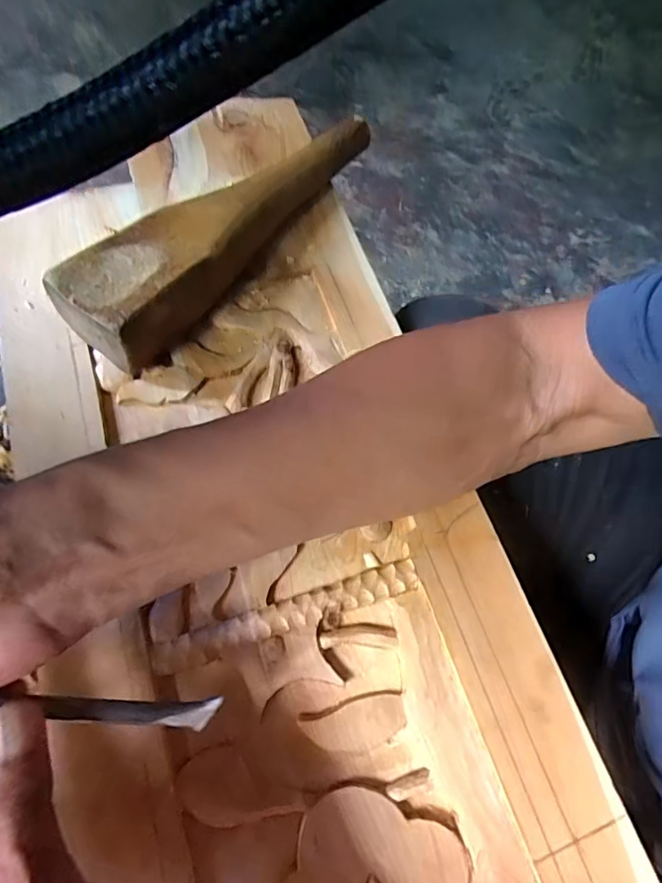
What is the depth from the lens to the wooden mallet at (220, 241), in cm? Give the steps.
Opposite edges: (61, 318), (370, 133)
Physical span across the view ~ 24.7 cm
Apparent span = sqrt((370 - 61)**2 + (318 - 133)**2) = 360 px
Focal length ~ 490 px
Distance from the camera = focal length * physical span / apparent span = 490 * 24.7 / 360 = 33.6 cm
